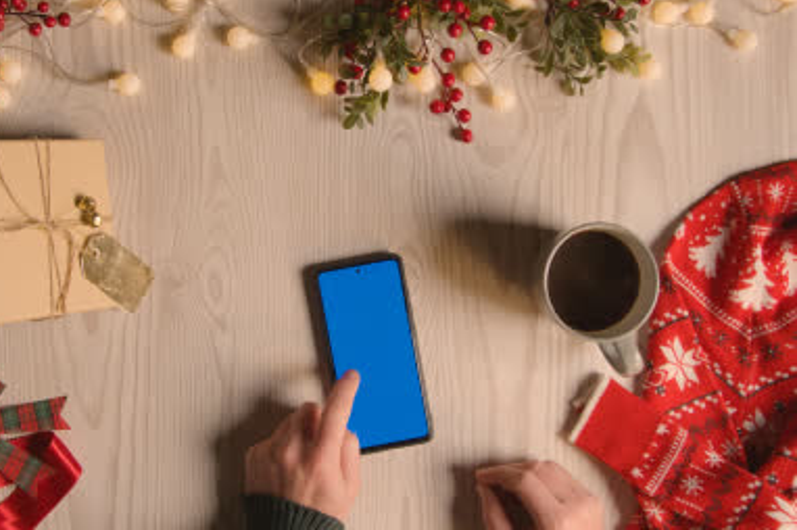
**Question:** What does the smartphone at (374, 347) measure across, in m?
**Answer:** About 0.072 m across.

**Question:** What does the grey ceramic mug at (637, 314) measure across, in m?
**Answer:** About 0.084 m across.

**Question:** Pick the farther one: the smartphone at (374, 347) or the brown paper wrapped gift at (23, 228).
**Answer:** The smartphone is further.

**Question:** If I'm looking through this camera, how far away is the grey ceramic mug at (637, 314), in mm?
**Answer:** Estimated at 728 mm.

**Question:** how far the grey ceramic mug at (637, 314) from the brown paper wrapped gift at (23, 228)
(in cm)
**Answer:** Best guess: 45.8 cm.

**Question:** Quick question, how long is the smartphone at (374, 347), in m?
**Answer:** It's 0.159 m long.

